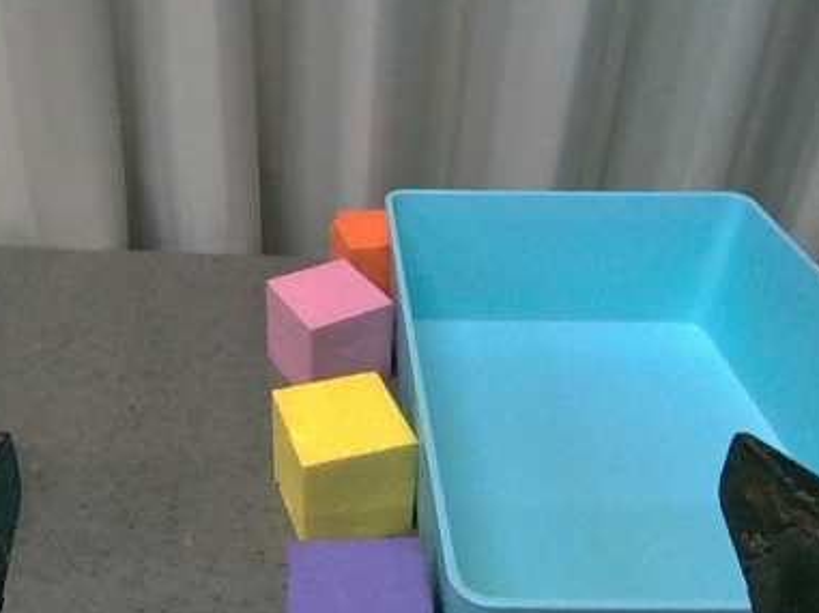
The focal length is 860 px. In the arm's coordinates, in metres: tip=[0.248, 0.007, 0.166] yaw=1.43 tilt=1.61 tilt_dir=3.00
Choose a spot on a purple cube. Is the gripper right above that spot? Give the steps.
Purple cube: at (360, 607)
Going straight down, the gripper lands: below the picture
Offset right in the picture ≈ 0.016 m
Offset up in the picture ≈ 0.155 m
Picture right, in the arm's axes = (cos(yaw), sin(yaw)) = (cos(1.43), sin(1.43)) = (0.140, 0.990)
Picture up, in the arm's axes = (-sin(yaw), cos(yaw)) = (-0.990, 0.140)
Move = offset right × picture right + offset up × picture up = 0.016 × (0.140, 0.990) + 0.155 × (-0.990, 0.140) = (-0.151, 0.038) m
Goal = tip + move = (0.248, 0.007) + (-0.151, 0.038) = (0.097, 0.045) m
Distance to move = √((-0.151)² + 0.038²) = 0.156 m
Lined up (within 0.02 m)? 0.156 ≥ 0.02, so no
